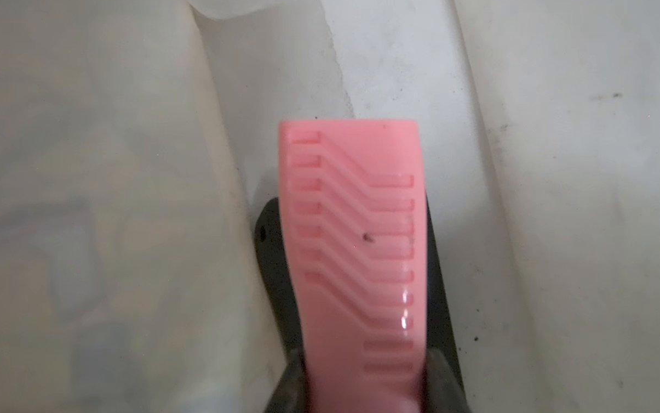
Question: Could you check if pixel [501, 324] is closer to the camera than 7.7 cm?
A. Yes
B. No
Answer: B

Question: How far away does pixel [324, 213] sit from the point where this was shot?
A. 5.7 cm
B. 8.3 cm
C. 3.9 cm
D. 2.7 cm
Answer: B

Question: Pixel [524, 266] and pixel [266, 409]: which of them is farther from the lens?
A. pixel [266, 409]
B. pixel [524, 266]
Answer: B

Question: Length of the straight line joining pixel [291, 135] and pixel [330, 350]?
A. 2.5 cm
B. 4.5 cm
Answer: B

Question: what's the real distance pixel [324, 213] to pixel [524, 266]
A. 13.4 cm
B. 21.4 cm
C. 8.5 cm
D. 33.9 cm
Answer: A

